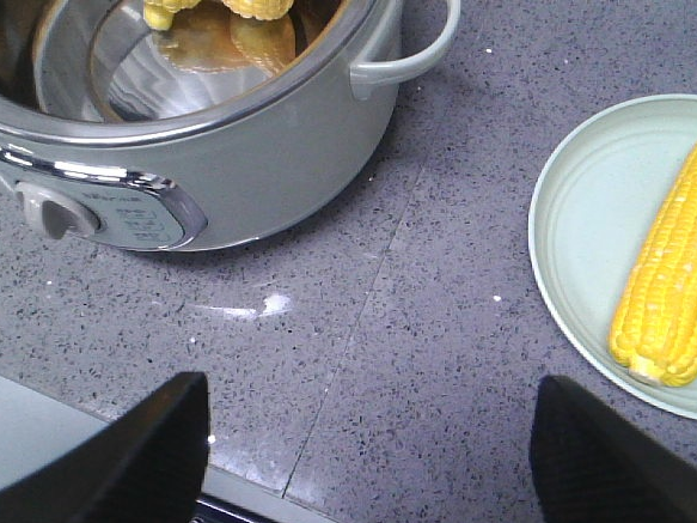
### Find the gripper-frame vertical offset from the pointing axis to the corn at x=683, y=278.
Move the gripper 0.044 m down.

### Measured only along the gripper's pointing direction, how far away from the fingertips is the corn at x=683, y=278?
About 0.185 m.

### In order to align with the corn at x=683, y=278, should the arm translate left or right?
Right, as far as I can tell.

